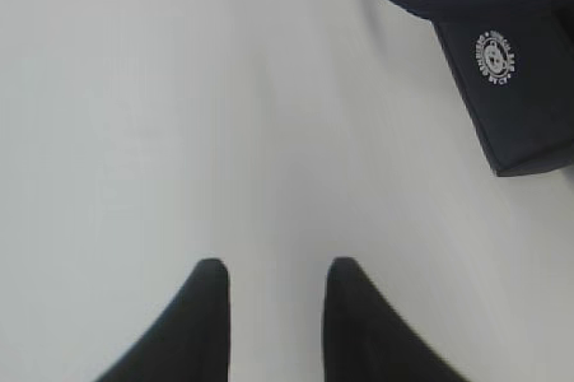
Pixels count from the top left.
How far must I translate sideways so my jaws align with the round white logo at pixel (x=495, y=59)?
right by 0.138 m
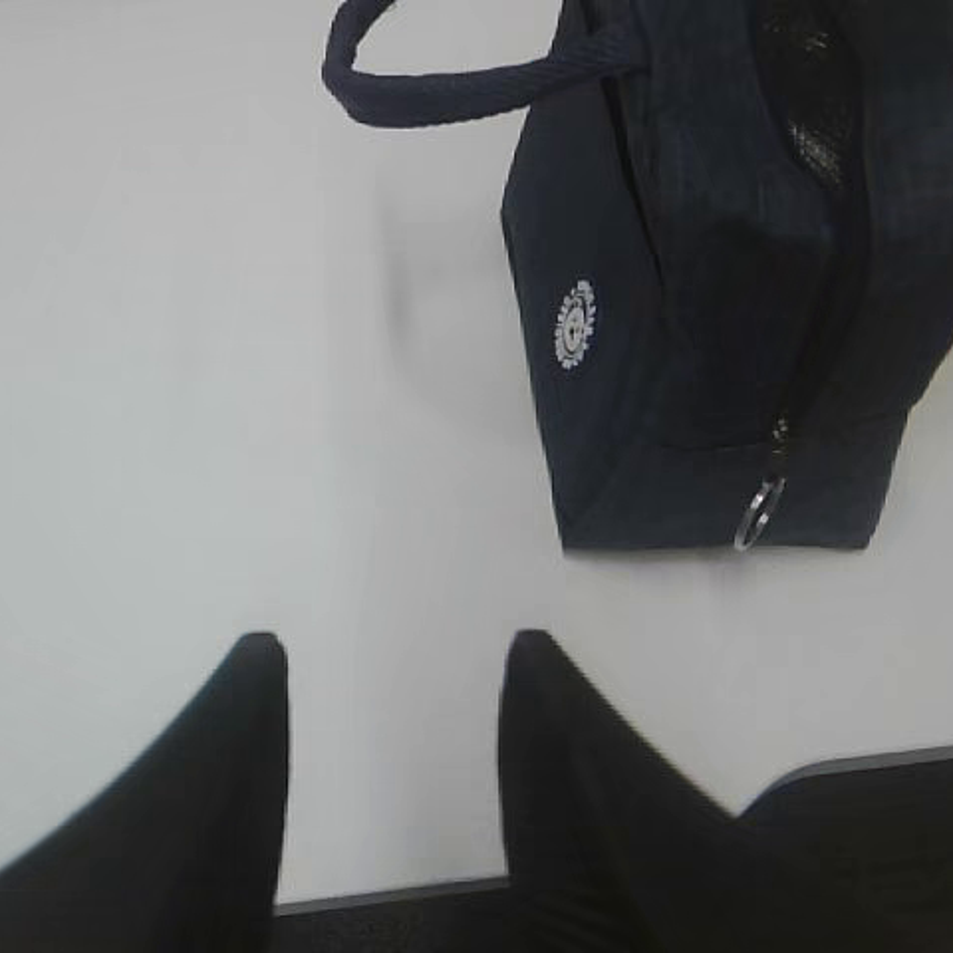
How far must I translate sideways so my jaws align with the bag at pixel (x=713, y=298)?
right by 0.096 m
